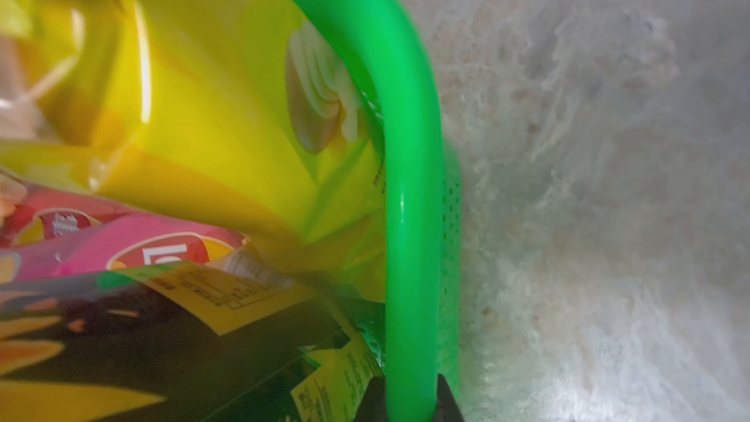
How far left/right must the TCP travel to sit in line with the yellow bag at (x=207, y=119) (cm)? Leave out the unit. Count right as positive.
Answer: -4.0
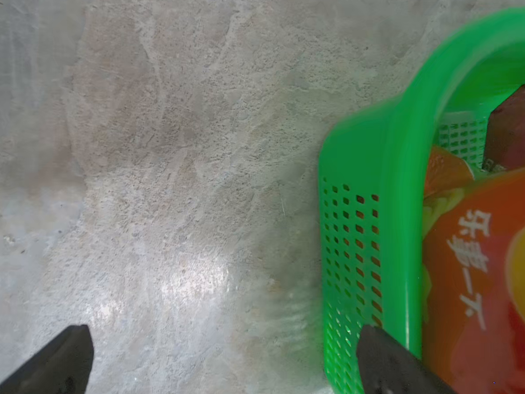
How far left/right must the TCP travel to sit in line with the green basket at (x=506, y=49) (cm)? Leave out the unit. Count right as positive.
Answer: 11.3
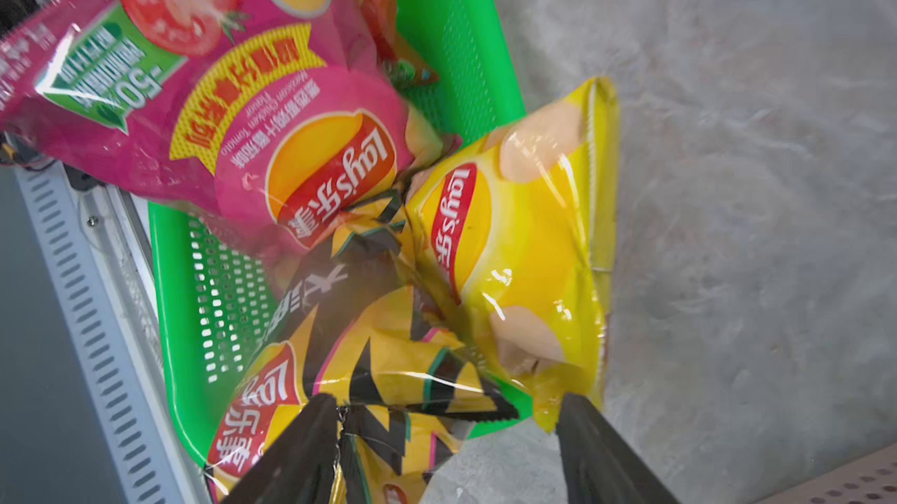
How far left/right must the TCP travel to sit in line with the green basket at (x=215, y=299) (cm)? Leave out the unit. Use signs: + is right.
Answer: -17.2
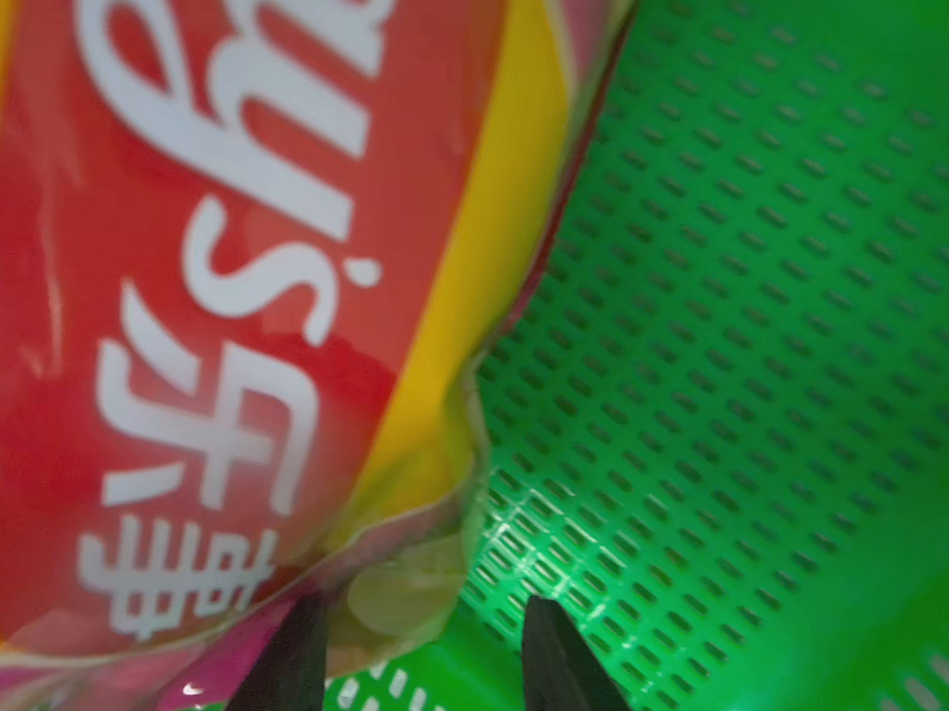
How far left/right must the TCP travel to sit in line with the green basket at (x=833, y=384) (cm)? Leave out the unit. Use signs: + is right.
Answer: 10.2
